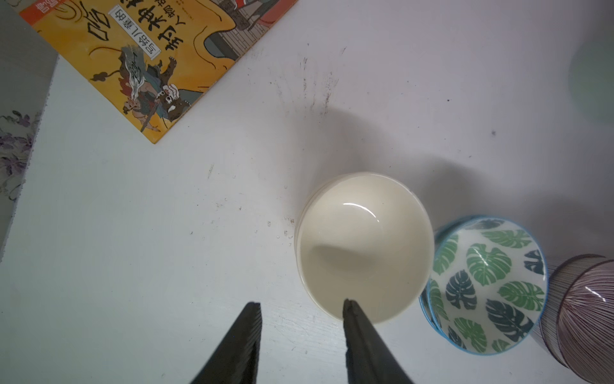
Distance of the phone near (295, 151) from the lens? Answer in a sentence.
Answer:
I don't see the phone anywhere in the frame.
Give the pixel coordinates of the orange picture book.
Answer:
(149, 59)
